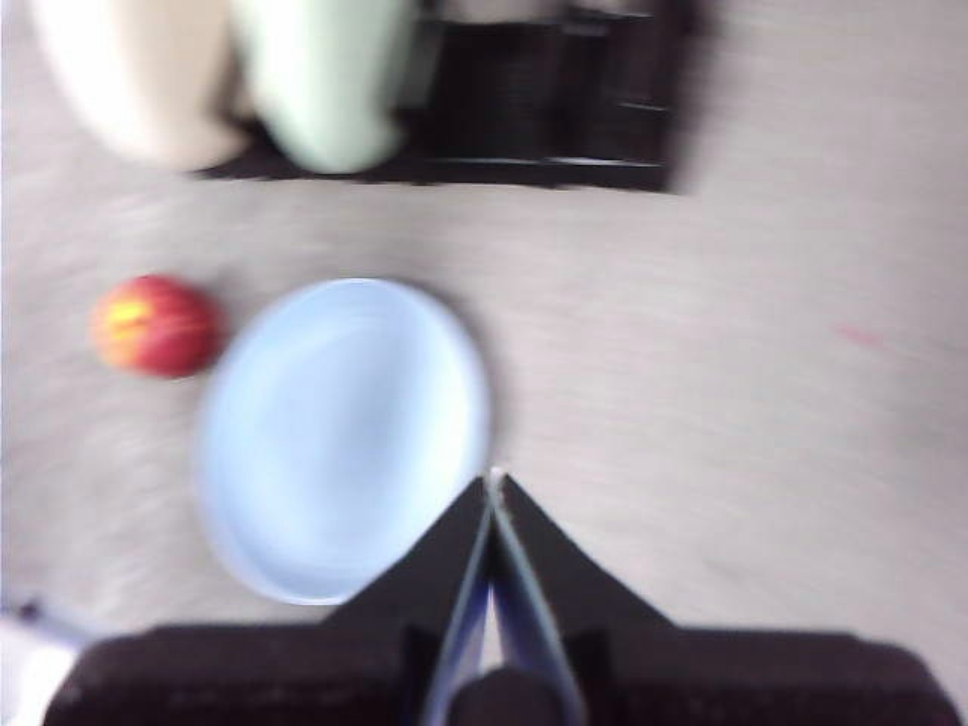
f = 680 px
Straight-line range from the fingertips to the apple: 38.7 centimeters.
